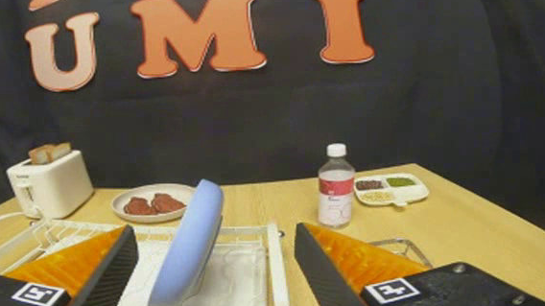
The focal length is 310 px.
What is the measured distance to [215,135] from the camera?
2.729 feet

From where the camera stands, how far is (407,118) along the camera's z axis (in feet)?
2.803

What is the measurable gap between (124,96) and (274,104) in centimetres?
42.0

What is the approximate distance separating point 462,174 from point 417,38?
0.506 m

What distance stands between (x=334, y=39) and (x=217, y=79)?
13.38 inches

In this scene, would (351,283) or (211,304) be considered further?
(211,304)

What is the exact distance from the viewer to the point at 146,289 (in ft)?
1.211

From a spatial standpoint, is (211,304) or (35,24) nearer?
(211,304)

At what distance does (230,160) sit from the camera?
85.1 centimetres

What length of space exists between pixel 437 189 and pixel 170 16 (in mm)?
837

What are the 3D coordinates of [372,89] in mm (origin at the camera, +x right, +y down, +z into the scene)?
(284, -190, 826)

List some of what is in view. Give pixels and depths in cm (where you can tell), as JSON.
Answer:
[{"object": "toaster", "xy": [51, 184], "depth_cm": 57.0}, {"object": "blue plate", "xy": [188, 244]}, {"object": "wooden tabletop", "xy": [476, 234]}, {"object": "white dish rack", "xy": [246, 301], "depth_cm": 35.2}, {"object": "bottle", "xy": [336, 186], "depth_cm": 51.0}]

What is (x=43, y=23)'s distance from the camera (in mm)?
708

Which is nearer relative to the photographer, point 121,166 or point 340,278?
point 340,278

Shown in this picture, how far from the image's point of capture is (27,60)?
743 millimetres

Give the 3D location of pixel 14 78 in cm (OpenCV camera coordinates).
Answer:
(-85.5, -27.5, 76.7)

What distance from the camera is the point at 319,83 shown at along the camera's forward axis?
813 millimetres

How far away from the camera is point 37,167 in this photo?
0.570 meters
